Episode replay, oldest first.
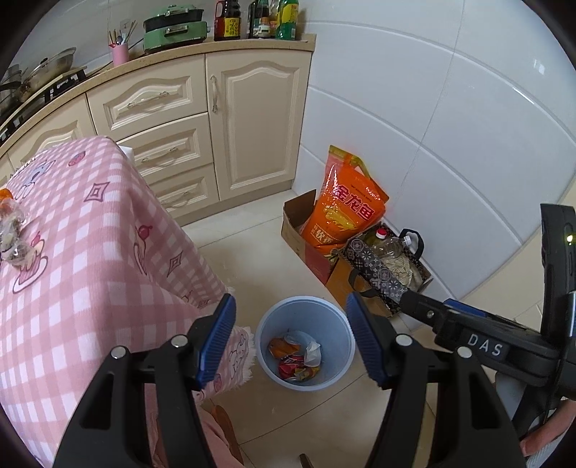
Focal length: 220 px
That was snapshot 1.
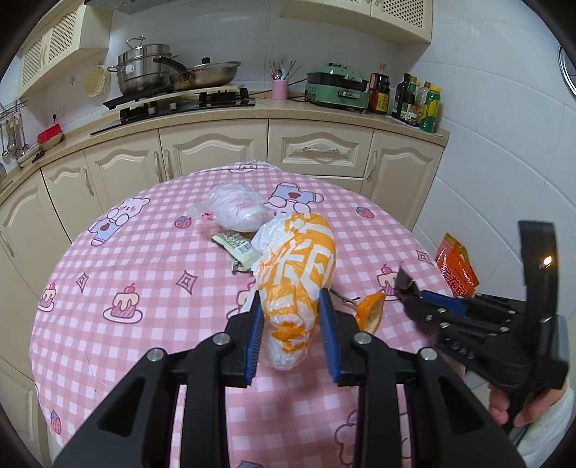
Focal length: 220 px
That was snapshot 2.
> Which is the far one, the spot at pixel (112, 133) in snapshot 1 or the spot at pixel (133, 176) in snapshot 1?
spot at pixel (112, 133) in snapshot 1
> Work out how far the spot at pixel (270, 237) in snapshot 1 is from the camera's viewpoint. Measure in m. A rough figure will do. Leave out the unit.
1.01
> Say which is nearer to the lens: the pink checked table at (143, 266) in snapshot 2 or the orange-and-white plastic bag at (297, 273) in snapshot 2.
orange-and-white plastic bag
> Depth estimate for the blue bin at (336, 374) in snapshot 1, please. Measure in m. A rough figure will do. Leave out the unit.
0.45
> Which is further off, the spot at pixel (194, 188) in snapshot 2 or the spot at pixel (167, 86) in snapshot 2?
spot at pixel (167, 86) in snapshot 2
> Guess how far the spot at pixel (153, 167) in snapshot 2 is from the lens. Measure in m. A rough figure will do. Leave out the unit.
0.71
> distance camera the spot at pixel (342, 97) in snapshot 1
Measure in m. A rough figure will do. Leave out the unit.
0.65
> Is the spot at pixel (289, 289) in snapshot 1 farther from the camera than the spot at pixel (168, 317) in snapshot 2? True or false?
true
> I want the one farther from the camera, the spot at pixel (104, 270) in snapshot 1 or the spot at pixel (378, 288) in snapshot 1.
spot at pixel (378, 288) in snapshot 1
